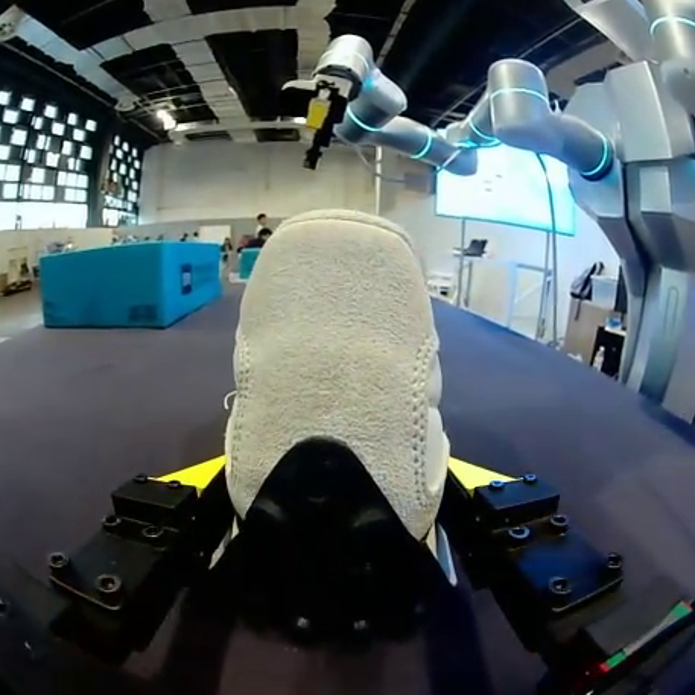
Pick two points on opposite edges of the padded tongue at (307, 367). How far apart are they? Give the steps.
Physical span ≈ 5.7 cm
Edges: (235, 360), (439, 381)
Span in the image = √((439 − 235)² + (381 − 360)²) = 205 px
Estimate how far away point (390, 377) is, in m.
0.080
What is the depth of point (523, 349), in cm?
45.5
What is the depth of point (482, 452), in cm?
19.9
